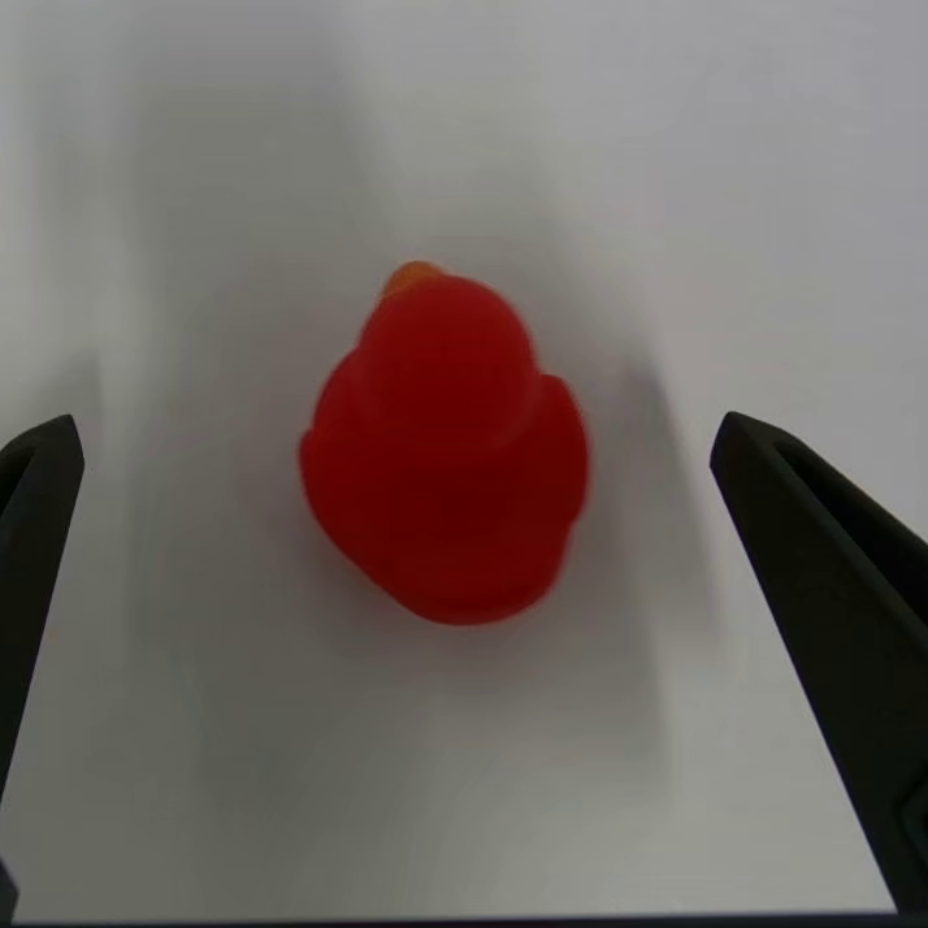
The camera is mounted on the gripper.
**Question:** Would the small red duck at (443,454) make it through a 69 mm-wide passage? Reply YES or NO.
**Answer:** YES.

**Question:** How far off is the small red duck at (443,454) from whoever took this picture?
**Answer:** 11.6 cm.

